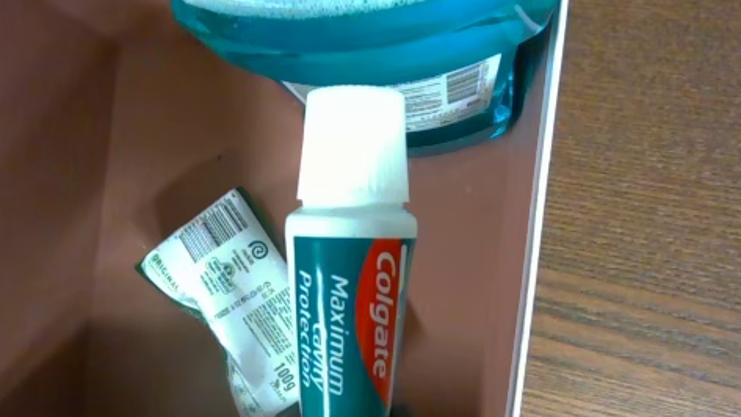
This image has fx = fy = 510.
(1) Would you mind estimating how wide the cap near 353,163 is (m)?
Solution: 0.015 m.
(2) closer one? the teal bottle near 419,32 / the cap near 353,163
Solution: The cap.
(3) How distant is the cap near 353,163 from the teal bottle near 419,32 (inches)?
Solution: 1.5 in.
